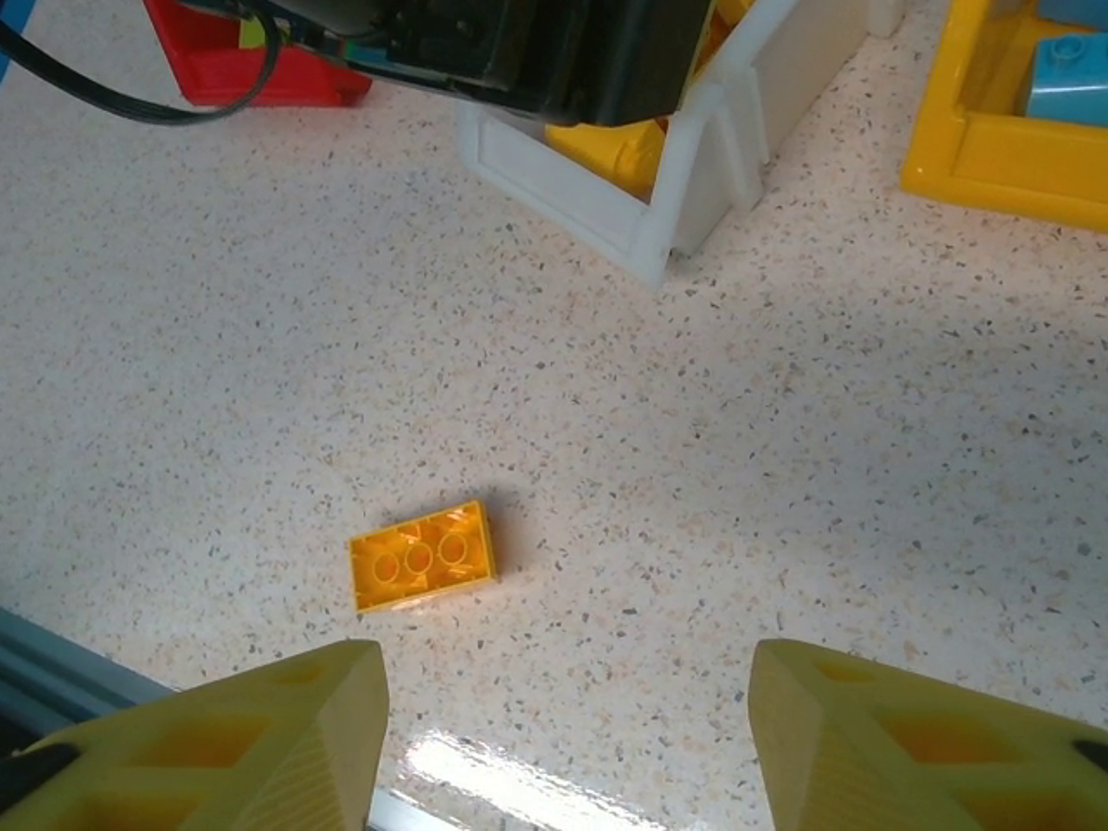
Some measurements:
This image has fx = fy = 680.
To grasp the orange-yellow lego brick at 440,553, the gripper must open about 3 centimetres.
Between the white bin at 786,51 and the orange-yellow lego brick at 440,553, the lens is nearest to the white bin.
